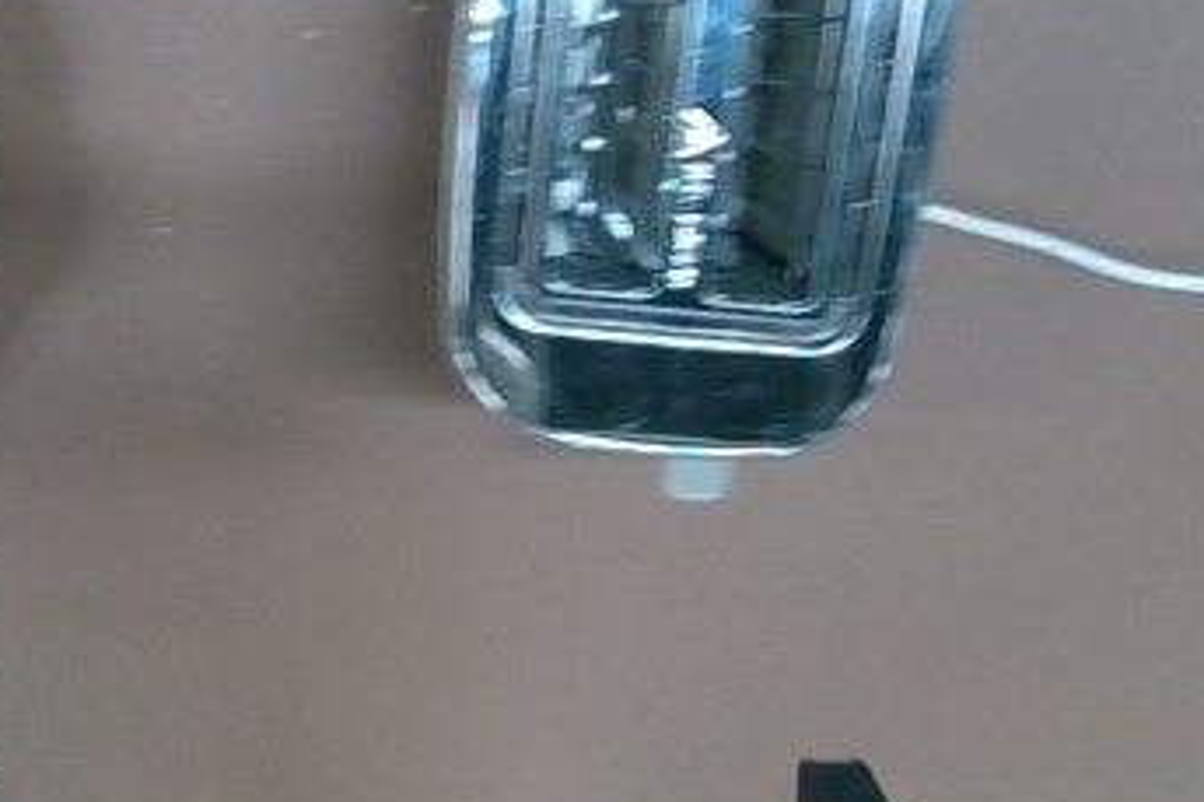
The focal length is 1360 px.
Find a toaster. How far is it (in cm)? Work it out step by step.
Location: (715, 99)
Endpoints: (459, 33), (942, 91)
Apparent span = sqrt((942 - 459)^2 + (91 - 33)^2) = 486 px
Physical span: about 15.6 cm
Depth = focal length * physical span / apparent span = 1360 * 15.6 / 486 = 43.7 cm
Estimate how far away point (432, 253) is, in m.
0.615
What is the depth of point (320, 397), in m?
0.629
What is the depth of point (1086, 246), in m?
0.631
